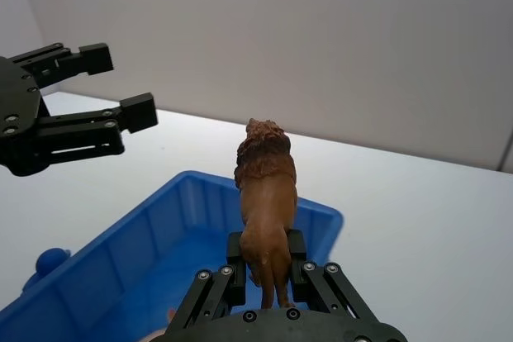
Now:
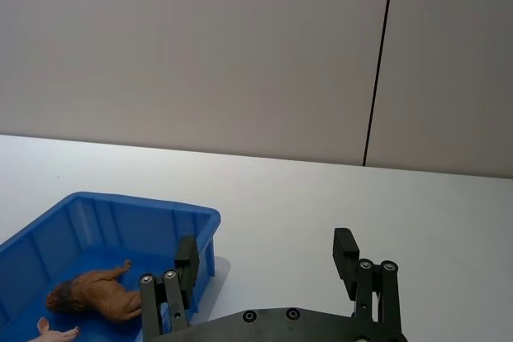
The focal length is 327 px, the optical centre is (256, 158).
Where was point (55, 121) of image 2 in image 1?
[161, 91]
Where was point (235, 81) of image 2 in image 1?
[352, 59]
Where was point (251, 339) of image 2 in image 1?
on the gripper
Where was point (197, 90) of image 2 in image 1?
[307, 68]
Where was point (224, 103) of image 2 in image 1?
[336, 84]
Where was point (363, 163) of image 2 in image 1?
[500, 168]
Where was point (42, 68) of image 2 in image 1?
[154, 39]
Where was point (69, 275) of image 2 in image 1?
[176, 254]
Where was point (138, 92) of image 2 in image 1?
[244, 67]
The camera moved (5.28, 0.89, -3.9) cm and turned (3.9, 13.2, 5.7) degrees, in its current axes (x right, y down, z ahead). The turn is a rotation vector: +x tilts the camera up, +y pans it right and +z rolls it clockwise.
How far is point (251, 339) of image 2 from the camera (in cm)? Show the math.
In image 1: it moves with the camera, so can't triangulate
Depth by eye ≈ 10.8 cm
